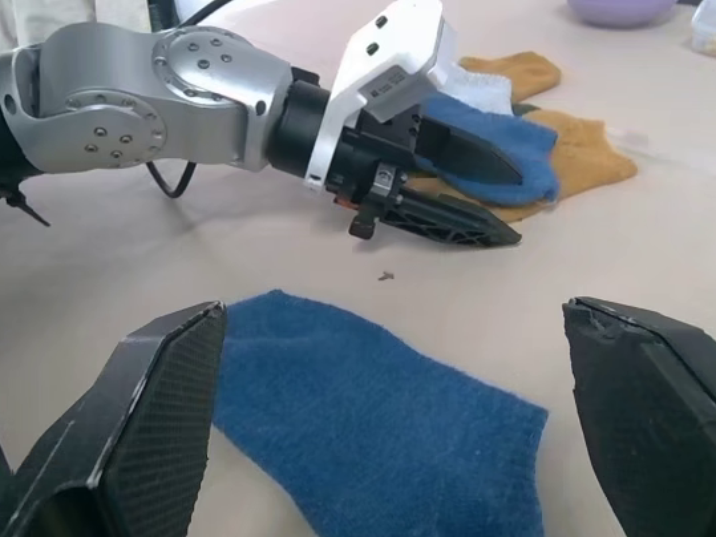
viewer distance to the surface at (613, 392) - 0.081 m
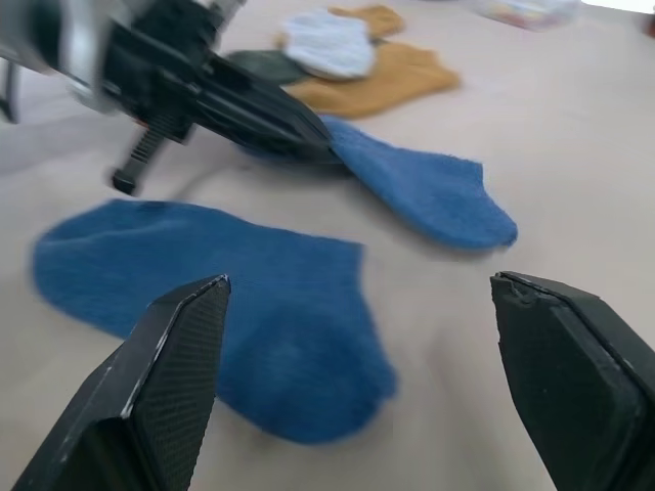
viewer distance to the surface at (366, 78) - 0.320 m
